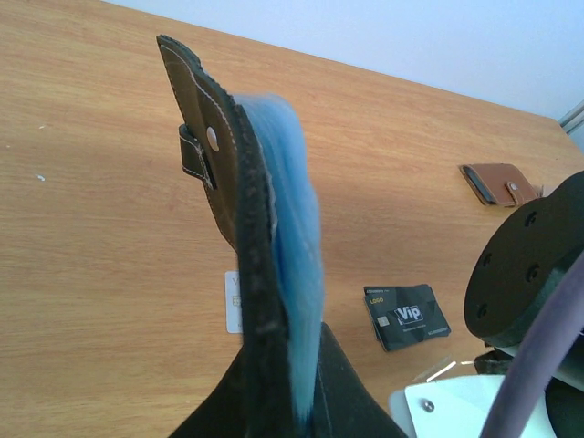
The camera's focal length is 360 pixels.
Left or right: in which direction does the black card need to move to be horizontally centred, with the camera kept still?
=> left
Thinking about the black card, would the card holder at (x=246, y=228) need to go farther away from the camera or closer to the camera to end up in the same spot?
=> farther
In relation to the black card, is the card holder at (x=246, y=228) right or left in the image?
=> left
